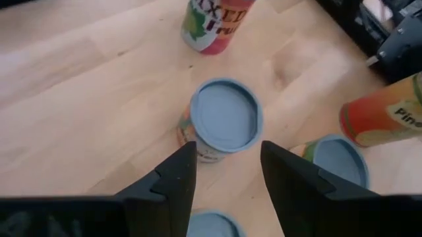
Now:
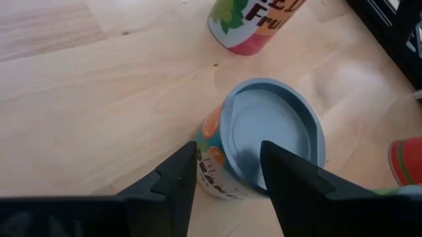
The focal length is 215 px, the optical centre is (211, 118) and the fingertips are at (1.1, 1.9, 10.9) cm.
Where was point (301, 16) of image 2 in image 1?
[259, 11]
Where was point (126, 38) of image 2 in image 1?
[121, 58]
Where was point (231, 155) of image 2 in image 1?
[202, 133]
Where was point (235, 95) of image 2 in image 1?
[200, 92]
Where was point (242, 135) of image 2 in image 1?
[209, 119]
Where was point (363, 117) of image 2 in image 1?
[318, 88]
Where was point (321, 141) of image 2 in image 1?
[260, 115]
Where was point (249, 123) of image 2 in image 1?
[212, 110]
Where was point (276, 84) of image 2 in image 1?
[228, 81]
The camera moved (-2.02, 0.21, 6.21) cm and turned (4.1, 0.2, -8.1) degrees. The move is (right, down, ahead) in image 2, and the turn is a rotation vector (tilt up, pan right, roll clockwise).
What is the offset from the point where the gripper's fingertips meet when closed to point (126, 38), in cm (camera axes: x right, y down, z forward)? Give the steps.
Same point in image 1: (121, 58)
Lens distortion: small
Without the rotation = (121, 58) rotated by (-4.1, -0.2, 8.1) degrees = (130, 62)
Parallax in y = 62 - 38 = 24 px
Pixels from centre = 62 - 118 = -56 px
Depth = (focal length * move down - pixels from centre * move ahead) / parallax = (215 * 0.21 - (-56) * 6.21) / 24 = (45.15 - (-347.76)) / 24 = 392.91 / 24 = 16.4 cm
Right of the camera = (x - centre x) * depth / focal length = (126 - 211) * 16.4 / 215 = -6.5 cm
Down from the camera = (y - centre y) * depth / focal length = (38 - 118) * 16.4 / 215 = -6.1 cm
From the fingertips = (right, down, depth) - fingertips = (-6.5, -6.1, 16.4) - (1.1, 1.9, 10.9) = (-7.6, -8.0, 5.5) cm
Between the fingers? no
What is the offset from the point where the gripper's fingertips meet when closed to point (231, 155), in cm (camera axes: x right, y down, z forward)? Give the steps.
Same point in image 1: (202, 133)
Lens distortion: small
Without the rotation = (202, 133) rotated by (-4.1, -0.2, 8.1) degrees = (198, 147)
Parallax in x = 198 - 231 = -33 px
Pixels from centre = 198 - 211 = -13 px
Depth = (focal length * move right - pixels from centre * move ahead) / parallax = (215 * (-2.02) - (-13) * 6.21) / (-33) = (-434.3 - (-80.73)) / (-33) = -353.57 / (-33) = 10.7 cm
Right of the camera = (x - centre x) * depth / focal length = (231 - 211) * 10.7 / 215 = 1.0 cm
Down from the camera = (y - centre y) * depth / focal length = (155 - 118) * 10.7 / 215 = 1.8 cm
From the fingertips = (right, down, depth) - fingertips = (1.0, 1.8, 10.7) - (1.1, 1.9, 10.9) = (-0.1, -0.1, -0.2) cm
Between the fingers? yes
